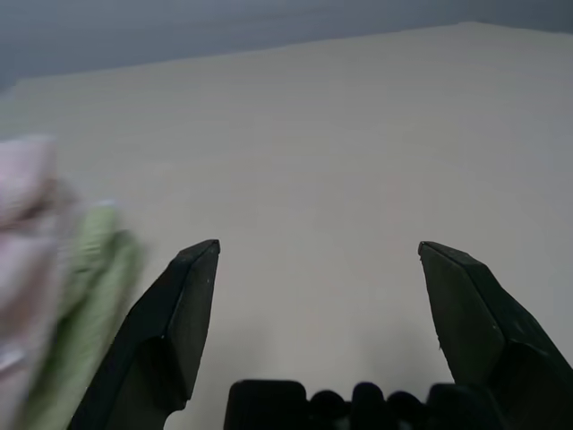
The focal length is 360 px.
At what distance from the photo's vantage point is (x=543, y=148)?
0.41m

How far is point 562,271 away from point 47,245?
30.6 cm

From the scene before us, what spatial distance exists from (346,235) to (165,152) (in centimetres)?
30.1

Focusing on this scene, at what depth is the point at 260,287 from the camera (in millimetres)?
249

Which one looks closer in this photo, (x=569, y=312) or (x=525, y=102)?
(x=569, y=312)

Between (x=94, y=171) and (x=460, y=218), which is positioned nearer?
(x=460, y=218)

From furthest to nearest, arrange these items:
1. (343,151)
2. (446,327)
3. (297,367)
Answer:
(343,151) → (297,367) → (446,327)

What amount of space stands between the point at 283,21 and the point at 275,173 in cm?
50.5

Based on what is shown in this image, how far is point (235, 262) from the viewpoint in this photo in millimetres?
275

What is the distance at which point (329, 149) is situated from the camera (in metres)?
0.45

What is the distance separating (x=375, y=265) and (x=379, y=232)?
0.04 metres

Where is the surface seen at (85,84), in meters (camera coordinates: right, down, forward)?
(-0.440, -0.298, 0.766)

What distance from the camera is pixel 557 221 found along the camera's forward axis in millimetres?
287

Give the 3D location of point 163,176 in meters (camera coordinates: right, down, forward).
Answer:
(-0.145, -0.051, 0.417)

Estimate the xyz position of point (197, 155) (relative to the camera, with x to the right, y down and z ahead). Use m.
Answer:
(-0.116, -0.085, 0.464)

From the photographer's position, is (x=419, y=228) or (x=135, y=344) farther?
(x=419, y=228)

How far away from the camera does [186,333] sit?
3.45 inches

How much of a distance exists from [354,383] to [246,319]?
0.255ft

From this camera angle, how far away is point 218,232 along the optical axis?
31.0 cm

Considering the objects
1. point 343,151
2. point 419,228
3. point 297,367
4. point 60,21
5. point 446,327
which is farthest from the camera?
point 60,21

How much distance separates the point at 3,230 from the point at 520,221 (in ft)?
1.15

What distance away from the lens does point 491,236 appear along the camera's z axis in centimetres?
27.8

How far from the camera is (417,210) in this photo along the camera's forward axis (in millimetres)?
315
